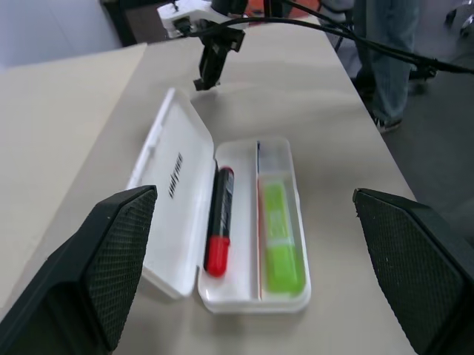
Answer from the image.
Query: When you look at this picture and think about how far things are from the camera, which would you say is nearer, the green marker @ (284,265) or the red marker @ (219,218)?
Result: The nearer one is the green marker.
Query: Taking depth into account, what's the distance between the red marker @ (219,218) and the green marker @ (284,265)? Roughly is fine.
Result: Somewhere around 67 millimetres.
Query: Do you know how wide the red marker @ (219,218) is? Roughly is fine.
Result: It measures about 17 millimetres.
